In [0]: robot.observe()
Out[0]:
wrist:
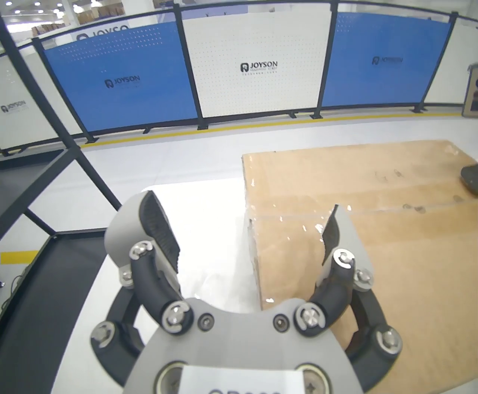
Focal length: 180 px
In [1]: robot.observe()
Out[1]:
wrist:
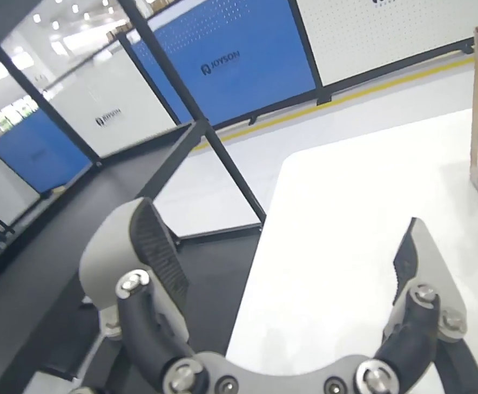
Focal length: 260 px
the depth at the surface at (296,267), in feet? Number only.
1.0

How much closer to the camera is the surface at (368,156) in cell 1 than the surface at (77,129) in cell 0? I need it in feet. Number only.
6.2

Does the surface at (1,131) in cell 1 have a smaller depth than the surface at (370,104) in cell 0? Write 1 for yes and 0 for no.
0

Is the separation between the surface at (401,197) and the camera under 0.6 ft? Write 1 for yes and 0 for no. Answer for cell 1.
0

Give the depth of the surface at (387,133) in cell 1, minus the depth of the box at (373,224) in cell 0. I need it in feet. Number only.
0.9

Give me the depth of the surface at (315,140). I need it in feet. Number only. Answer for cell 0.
6.6

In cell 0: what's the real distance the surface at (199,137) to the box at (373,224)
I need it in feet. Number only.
7.7

